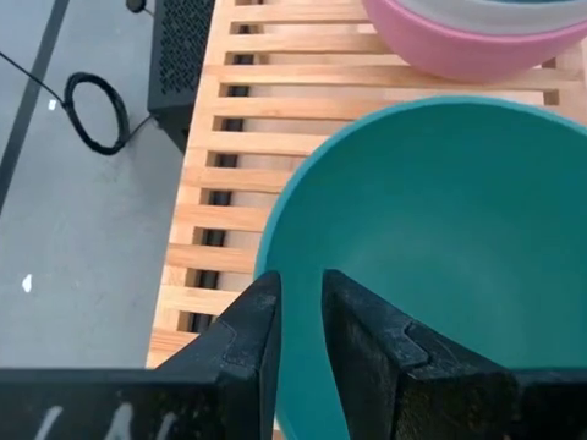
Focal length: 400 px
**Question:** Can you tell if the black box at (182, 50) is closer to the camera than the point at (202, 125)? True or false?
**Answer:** false

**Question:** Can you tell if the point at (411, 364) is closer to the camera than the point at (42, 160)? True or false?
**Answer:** true

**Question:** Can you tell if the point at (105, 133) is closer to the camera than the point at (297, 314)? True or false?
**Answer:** false

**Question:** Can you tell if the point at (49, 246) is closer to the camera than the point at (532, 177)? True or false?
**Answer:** false

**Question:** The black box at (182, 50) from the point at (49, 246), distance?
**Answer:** Around 94.0 cm, point to point.

